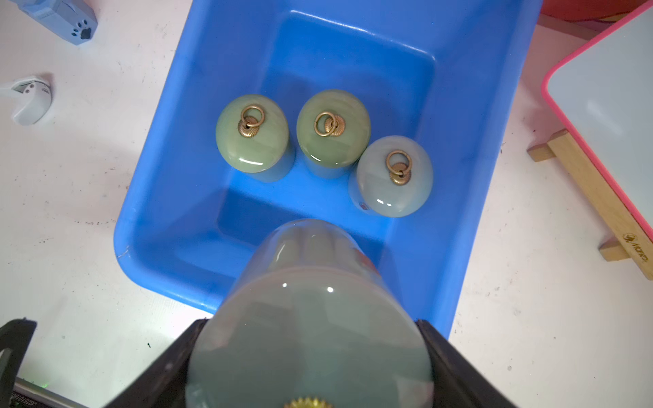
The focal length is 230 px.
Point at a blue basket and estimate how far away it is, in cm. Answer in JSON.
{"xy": [429, 60], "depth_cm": 32.8}
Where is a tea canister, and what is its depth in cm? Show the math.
Location: (252, 139)
Opposite edges: (218, 148), (288, 130)
Size in the image = sqrt((288 - 218)^2 + (148 - 130)^2) = 72 px
Real size: about 7.6 cm
Distance from the camera = focal length * real size / size in the image = 230 * 7.6 / 72 = 24.3 cm
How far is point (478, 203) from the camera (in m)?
0.199
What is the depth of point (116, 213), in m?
0.328
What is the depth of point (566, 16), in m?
0.325
